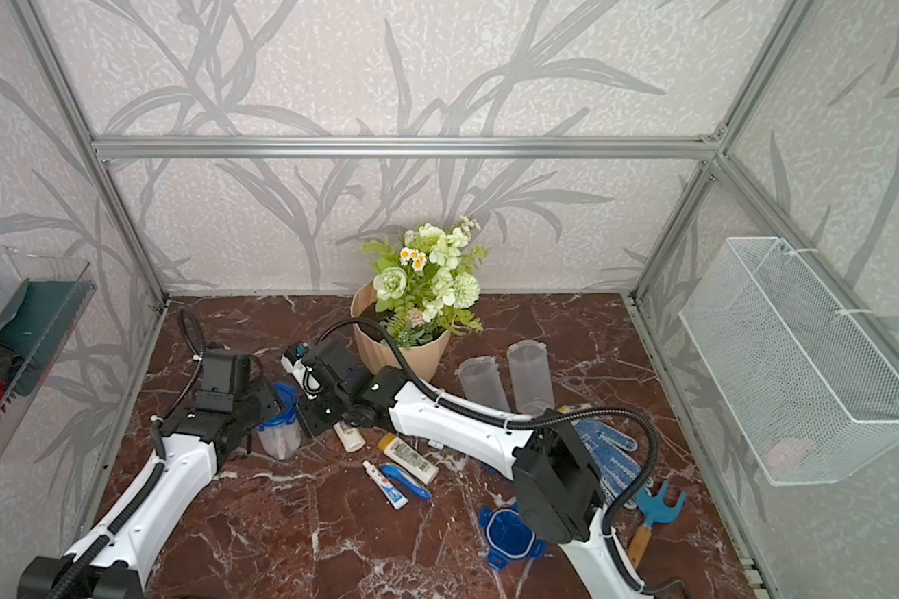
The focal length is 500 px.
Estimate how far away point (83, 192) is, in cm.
97.1
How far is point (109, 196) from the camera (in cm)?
101.8
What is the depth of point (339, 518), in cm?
88.7
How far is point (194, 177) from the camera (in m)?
1.029
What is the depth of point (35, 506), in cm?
83.6
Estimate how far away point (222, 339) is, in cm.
114.5
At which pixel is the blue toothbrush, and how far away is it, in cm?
(390, 471), 92.7 cm
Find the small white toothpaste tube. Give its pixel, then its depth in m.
(397, 500), 0.899 m
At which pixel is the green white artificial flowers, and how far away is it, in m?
(424, 289), 0.860 m
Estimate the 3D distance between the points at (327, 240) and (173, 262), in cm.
37.5
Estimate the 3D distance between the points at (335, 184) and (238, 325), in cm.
39.7
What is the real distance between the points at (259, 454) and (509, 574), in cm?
48.6
